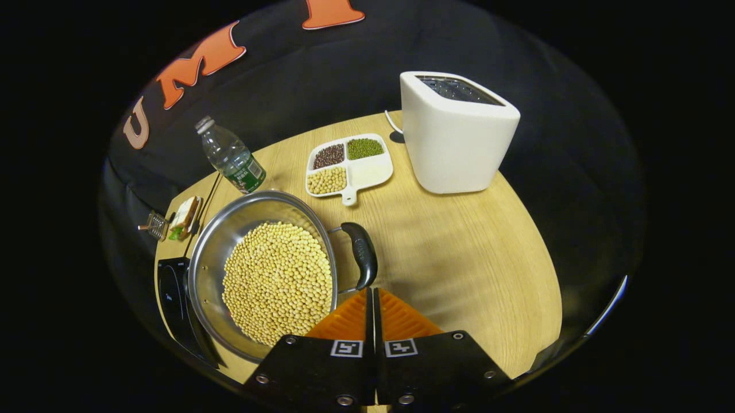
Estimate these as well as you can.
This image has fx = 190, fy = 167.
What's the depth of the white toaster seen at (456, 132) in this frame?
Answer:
~150 millimetres
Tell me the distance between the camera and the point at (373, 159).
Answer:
~311 millimetres
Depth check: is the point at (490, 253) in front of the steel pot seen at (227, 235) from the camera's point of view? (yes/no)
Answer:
yes
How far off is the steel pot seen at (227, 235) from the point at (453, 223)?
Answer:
~357 millimetres
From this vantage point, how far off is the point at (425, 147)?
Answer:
~195 millimetres
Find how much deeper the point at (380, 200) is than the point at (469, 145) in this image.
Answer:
~119 millimetres
